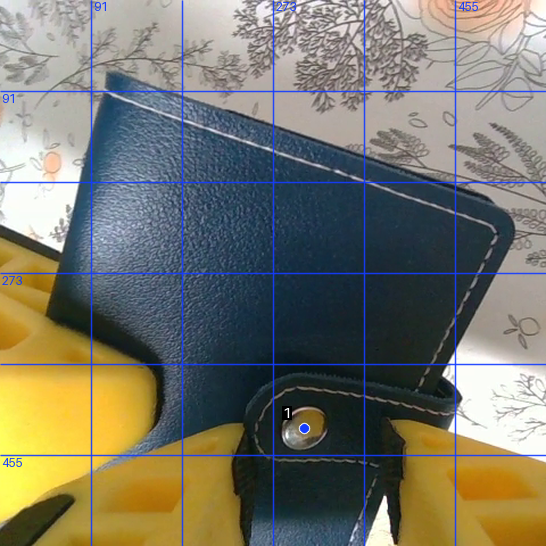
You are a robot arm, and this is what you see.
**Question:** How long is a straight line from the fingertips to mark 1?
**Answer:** 0.01 meters.

